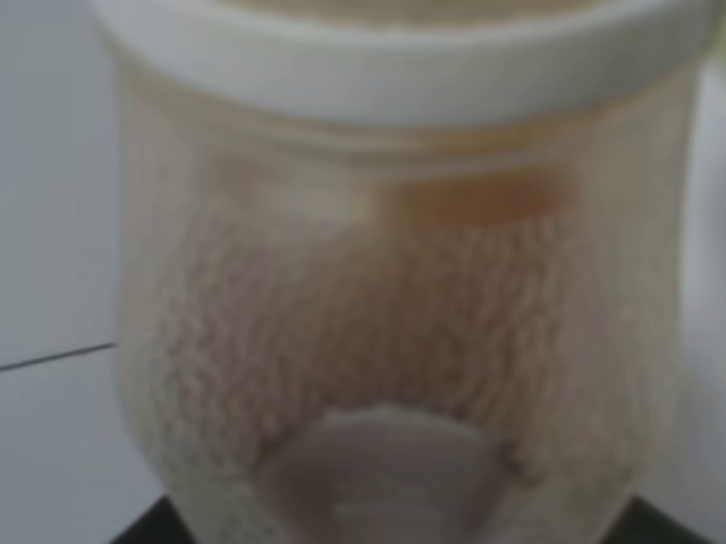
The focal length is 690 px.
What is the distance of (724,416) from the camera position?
0.16 meters

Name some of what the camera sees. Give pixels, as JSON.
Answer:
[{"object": "brown drink", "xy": [477, 203]}]
